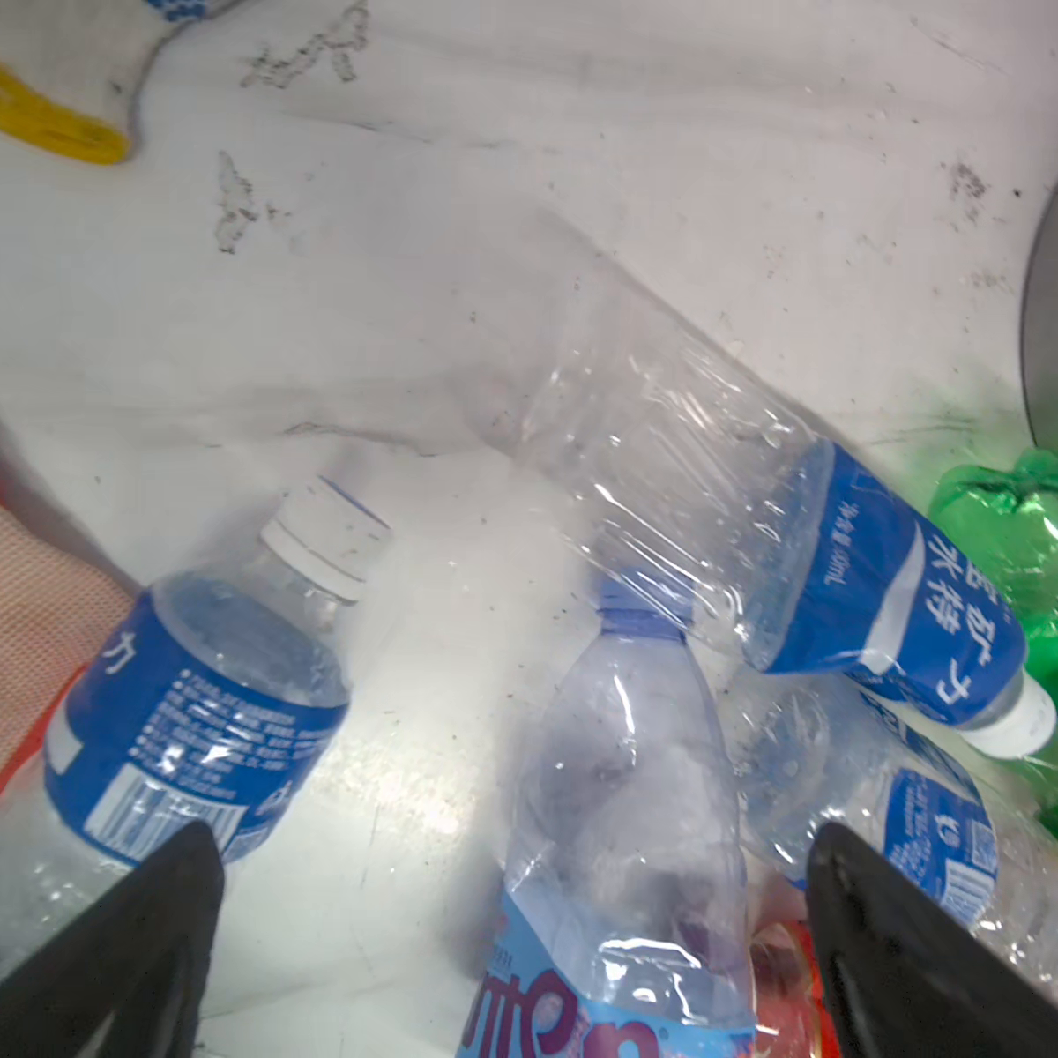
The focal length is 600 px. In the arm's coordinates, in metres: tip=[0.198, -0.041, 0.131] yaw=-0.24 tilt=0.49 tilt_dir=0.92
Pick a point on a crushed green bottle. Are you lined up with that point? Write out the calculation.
Crushed green bottle: pixel (1050, 523)
Going straight down, the gripper lands at: (445, 670)
Offset right in the picture ≈ 0.205 m
Offset up in the picture ≈ 0.047 m
Picture right, in the arm's axes = (cos(yaw), sin(yaw)) = (cos(-0.24), sin(-0.24)) = (0.971, -0.238)
Picture up, in the arm's axes = (-sin(yaw), cos(yaw)) = (0.238, 0.971)
Move = offset right × picture right + offset up × picture up = 0.205 × (0.971, -0.238) + 0.047 × (0.238, 0.971) = (0.210, -0.003) m
Goal = tip + move = (0.198, -0.041) + (0.210, -0.003) = (0.408, -0.044) m
Length of the move = √(0.210² + (-0.003)²) = 0.210 m
Lined up (within 0.02 m)? 0.210 ≥ 0.02, so no
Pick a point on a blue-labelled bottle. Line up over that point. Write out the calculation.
Blue-labelled bottle: pixel (197, 718)
Going straight down, the gripper lands at: (445, 670)
Offset right in the picture ≈ -0.063 m
Offset up in the picture ≈ 0.007 m (measured in the arm's xy plane; from this camera angle, the point appears below the landing spot)
Picture right, in the arm's axes = (cos(yaw), sin(yaw)) = (cos(-0.24), sin(-0.24)) = (0.971, -0.238)
Picture up, in the arm's axes = (-sin(yaw), cos(yaw)) = (0.238, 0.971)
Move = offset right × picture right + offset up × picture up = -0.063 × (0.971, -0.238) + 0.007 × (0.238, 0.971) = (-0.060, 0.022) m
Goal = tip + move = (0.198, -0.041) + (-0.060, 0.022) = (0.138, -0.019) m
Length of the move = √((-0.060)² + 0.022²) = 0.064 m
Lined up to begin with (within 0.02 m)? 0.064 ≥ 0.02, so no
